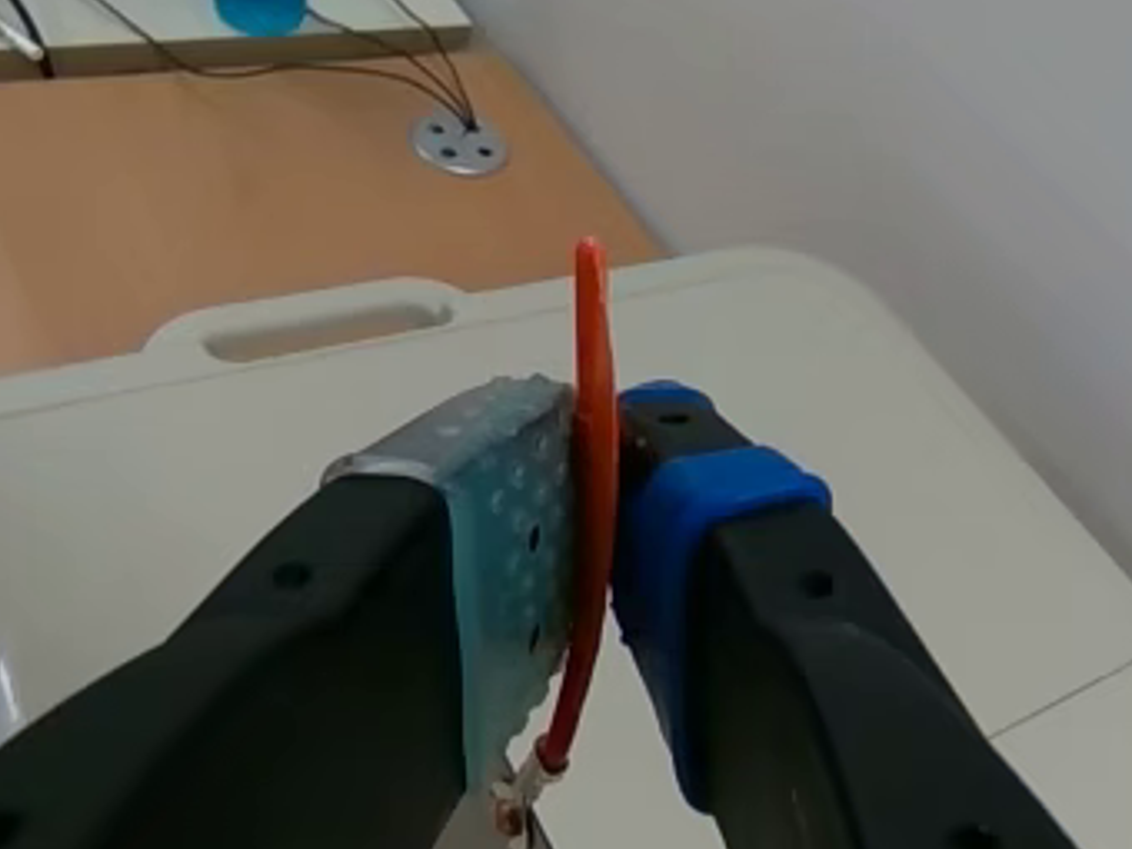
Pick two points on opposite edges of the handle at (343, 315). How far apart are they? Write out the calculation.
Real size ≈ 13.3 cm
Edge pixels: (144, 349), (463, 296)
Size in the image = √((463 - 144)² + (349 - 296)²) = 323 px
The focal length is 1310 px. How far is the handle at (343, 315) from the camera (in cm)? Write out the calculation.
Depth = focal length × real size / size in the image = 1310 × 13.3 / 323 = 53.9 cm
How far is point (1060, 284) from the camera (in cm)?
71.8
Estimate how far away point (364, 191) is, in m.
0.94
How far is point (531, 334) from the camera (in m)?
0.56
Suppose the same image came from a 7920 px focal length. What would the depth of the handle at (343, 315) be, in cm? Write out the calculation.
Depth = focal length × real size / size in the image = 7920 × 13.3 / 323 = 326.1 cm
